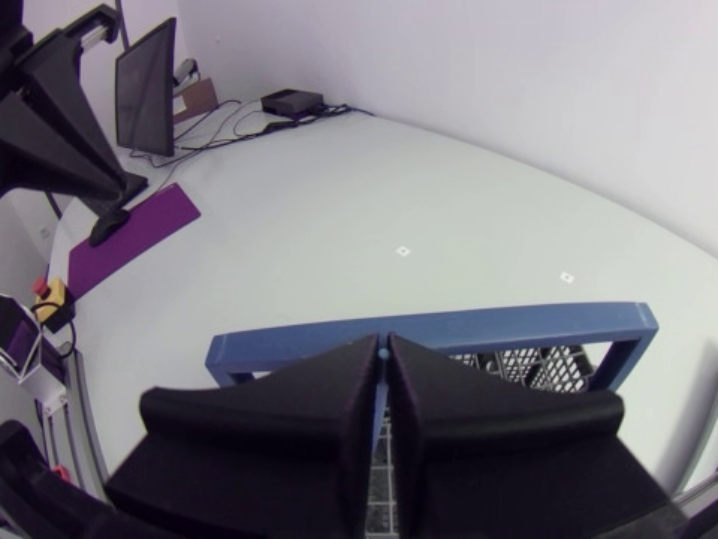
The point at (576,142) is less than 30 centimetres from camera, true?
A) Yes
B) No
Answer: B)
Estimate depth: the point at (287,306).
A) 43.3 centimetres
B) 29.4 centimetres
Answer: A)
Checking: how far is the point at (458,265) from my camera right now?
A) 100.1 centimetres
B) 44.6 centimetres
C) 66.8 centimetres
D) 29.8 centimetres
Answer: B)
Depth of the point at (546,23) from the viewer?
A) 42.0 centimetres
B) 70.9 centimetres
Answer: A)
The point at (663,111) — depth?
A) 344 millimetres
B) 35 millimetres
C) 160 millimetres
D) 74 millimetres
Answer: A)
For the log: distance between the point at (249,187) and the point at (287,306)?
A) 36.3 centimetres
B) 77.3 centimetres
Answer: A)
